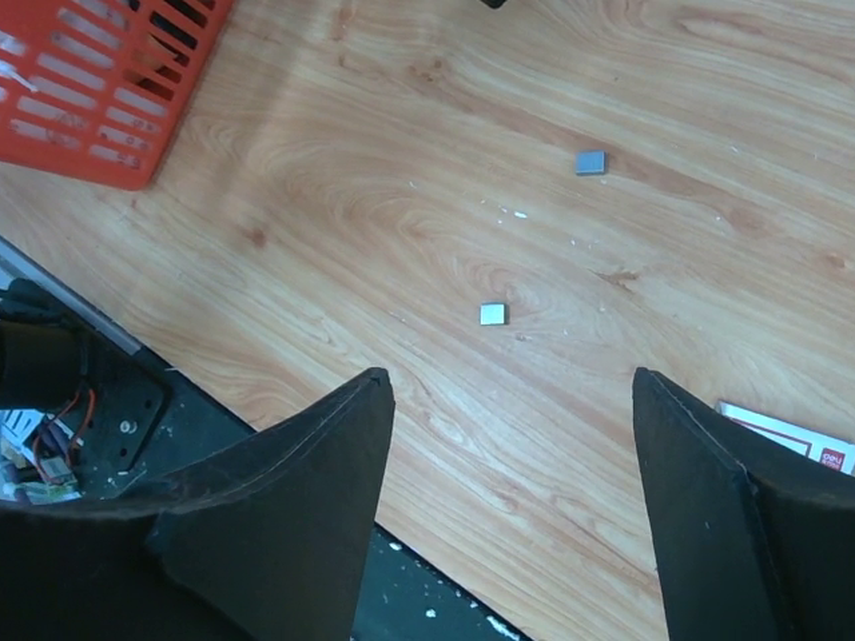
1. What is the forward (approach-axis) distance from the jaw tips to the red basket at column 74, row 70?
27.3 centimetres
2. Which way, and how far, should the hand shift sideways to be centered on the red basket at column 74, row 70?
27.7 centimetres left
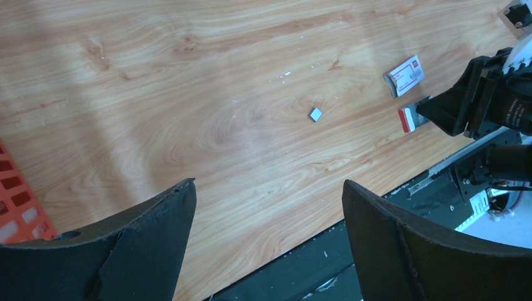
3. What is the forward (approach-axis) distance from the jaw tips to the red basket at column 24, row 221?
0.6 centimetres
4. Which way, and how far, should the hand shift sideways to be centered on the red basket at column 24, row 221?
18.4 centimetres left
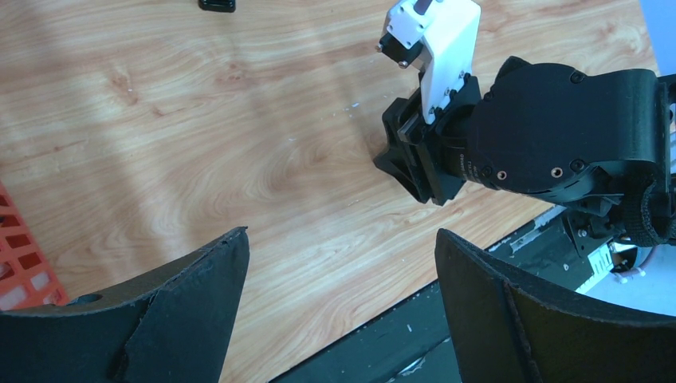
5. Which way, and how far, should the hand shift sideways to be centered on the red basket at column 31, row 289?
18.5 centimetres left
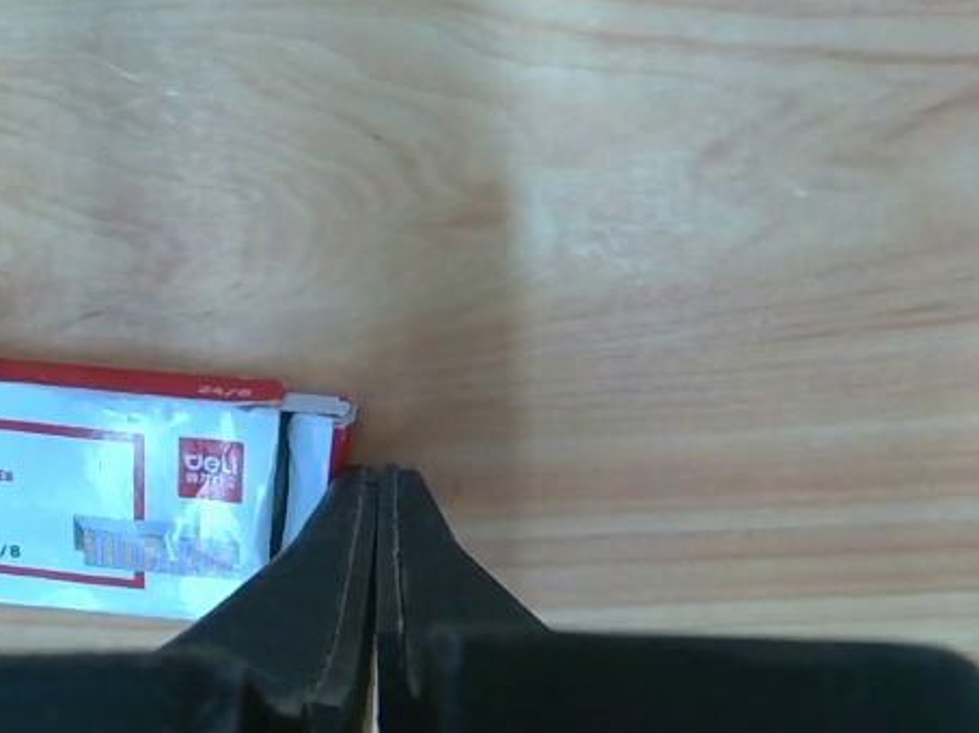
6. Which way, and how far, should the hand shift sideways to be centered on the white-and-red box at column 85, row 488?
3.9 centimetres left
